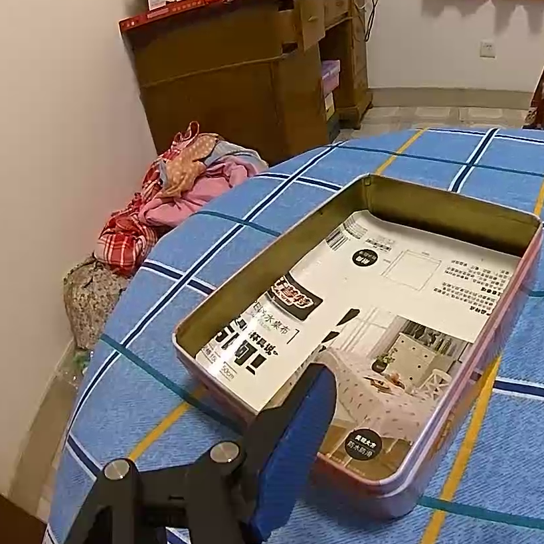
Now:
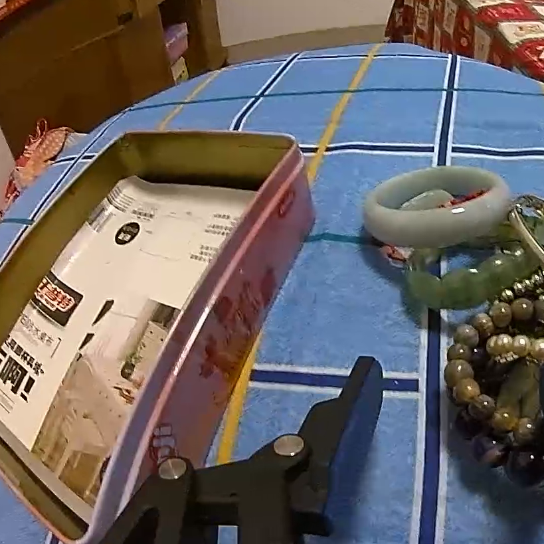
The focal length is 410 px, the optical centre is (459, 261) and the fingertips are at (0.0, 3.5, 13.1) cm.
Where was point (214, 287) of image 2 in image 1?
[494, 322]
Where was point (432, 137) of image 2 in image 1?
out of view
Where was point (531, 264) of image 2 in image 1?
out of view
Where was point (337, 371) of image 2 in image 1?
out of view
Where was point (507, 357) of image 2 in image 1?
out of view
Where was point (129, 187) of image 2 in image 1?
[361, 219]
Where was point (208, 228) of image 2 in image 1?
[448, 270]
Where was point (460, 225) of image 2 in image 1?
out of view
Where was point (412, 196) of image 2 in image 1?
out of view
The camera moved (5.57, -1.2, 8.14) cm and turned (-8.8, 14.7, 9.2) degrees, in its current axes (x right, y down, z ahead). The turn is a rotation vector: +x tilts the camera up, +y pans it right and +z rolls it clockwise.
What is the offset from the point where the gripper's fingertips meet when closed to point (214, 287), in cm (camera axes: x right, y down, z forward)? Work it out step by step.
In image 1: (494, 322)
Lens distortion: too large to triangulate
Depth ≈ 13.0 cm
Right of the camera ≈ -8.9 cm
Down from the camera ≈ 0.9 cm
From the fingertips = (right, down, depth) − fingertips = (-8.9, 0.9, 13.0) − (0.0, 3.5, 13.1) = (-8.9, -2.6, -0.1) cm
Would closing now pinch that exact spot? no
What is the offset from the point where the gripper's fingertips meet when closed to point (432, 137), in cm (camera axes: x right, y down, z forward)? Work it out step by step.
In image 1: out of view, so can't triangulate
Depth ≈ 26.1 cm
Right of the camera ≈ -1.8 cm
Down from the camera ≈ -8.2 cm
From the fingertips = (right, down, depth) − fingertips = (-1.8, -8.2, 26.1) − (0.0, 3.5, 13.1) = (-1.8, -11.7, 13.0) cm
Would closing now pinch that exact spot? no
